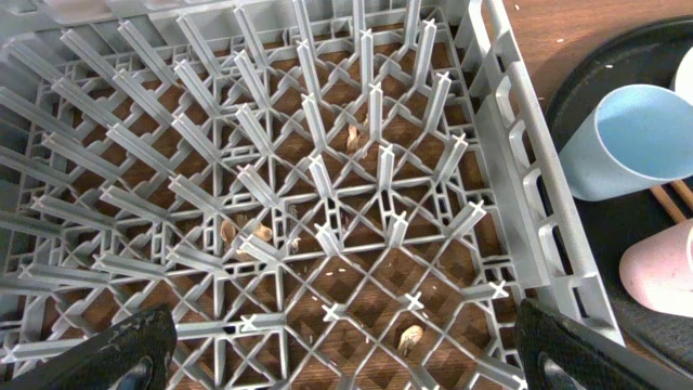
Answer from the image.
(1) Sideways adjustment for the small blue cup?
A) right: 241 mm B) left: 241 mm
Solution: A
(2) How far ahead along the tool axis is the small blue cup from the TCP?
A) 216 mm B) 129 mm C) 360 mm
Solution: A
